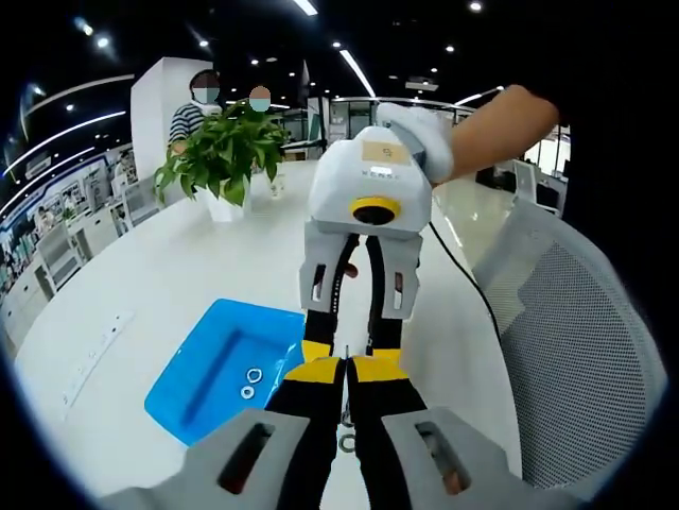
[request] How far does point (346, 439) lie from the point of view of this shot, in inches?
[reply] 5.9 in
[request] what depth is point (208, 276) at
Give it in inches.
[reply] 14.3 in
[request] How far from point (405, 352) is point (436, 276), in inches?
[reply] 6.5 in
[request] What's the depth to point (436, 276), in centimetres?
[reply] 35.5 cm
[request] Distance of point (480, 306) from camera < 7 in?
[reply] No
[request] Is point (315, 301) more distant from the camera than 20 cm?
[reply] No
